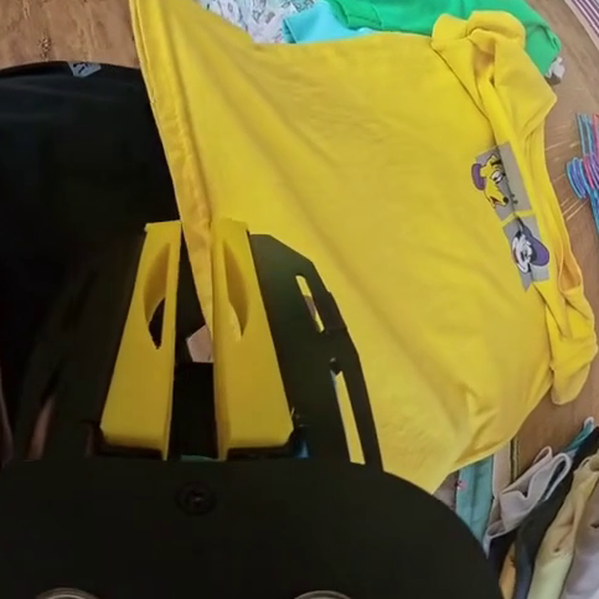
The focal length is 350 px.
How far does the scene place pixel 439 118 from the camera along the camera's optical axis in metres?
0.420

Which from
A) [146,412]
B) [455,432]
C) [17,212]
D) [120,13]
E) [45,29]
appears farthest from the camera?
[120,13]

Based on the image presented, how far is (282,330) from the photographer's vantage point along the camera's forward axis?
0.277ft

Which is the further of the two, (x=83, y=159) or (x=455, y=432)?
(x=455, y=432)

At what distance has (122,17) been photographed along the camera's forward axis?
3.152ft

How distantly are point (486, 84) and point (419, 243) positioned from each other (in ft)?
0.885

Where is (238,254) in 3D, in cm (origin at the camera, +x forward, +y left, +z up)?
(9.8, 1.7, 1.3)

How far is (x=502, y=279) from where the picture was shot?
468 mm

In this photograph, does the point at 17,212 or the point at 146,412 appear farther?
the point at 17,212

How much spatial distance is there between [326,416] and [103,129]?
0.219 metres

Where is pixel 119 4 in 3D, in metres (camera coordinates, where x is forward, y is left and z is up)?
(0.960, 0.687, 1.236)

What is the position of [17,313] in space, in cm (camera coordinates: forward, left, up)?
(15.9, 16.2, -1.6)

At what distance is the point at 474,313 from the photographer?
17.68 inches

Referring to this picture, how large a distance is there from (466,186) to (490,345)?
21.2cm

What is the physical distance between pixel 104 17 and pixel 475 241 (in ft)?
4.997

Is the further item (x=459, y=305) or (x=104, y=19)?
(x=104, y=19)

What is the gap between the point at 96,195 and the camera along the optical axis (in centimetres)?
18.2

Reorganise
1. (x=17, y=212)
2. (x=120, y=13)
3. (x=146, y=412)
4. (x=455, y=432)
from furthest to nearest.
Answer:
1. (x=120, y=13)
2. (x=455, y=432)
3. (x=17, y=212)
4. (x=146, y=412)

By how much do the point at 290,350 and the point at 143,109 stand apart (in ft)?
0.695

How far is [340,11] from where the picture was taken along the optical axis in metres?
0.399

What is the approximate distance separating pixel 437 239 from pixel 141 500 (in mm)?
433

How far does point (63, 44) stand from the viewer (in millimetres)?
853

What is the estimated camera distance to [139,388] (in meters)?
0.065
